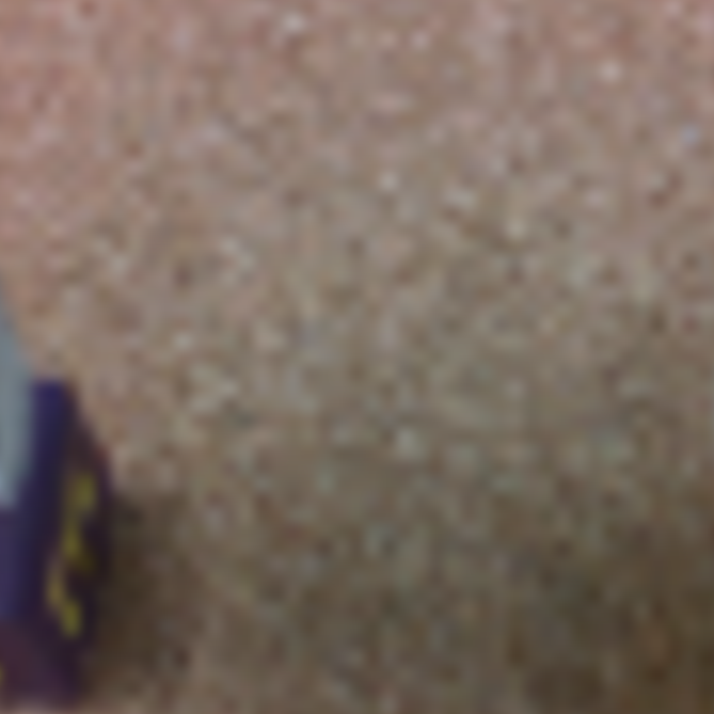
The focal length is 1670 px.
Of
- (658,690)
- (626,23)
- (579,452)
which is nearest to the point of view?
(658,690)

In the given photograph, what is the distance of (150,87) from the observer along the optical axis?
300 millimetres

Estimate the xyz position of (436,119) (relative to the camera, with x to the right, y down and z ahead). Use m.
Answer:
(0.014, -0.041, 0.290)

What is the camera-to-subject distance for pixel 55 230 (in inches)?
11.22

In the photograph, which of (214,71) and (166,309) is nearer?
(166,309)

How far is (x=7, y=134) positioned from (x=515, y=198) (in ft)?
0.294

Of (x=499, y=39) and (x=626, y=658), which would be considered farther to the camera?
(x=499, y=39)

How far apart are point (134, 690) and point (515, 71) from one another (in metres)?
0.127

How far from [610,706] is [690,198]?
90 millimetres

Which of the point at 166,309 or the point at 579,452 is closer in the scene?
the point at 579,452

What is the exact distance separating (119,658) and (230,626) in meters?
0.017

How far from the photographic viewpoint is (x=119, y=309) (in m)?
0.275

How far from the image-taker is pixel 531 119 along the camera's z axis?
0.946 ft

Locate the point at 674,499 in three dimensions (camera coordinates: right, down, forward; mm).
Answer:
(48, 21, 248)

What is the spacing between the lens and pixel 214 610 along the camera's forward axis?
0.804 feet

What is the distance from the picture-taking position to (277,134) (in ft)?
0.957

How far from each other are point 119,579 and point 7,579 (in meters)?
0.037

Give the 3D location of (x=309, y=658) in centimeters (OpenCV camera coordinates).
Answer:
(-0.7, 4.4, 24.0)

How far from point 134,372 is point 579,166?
82 millimetres

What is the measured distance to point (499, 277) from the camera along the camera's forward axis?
0.891 feet

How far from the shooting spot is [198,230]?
0.282 meters

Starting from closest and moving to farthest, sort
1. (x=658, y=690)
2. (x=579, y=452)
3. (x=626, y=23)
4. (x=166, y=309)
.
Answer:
(x=658, y=690) < (x=579, y=452) < (x=166, y=309) < (x=626, y=23)

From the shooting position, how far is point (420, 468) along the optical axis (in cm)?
25.5
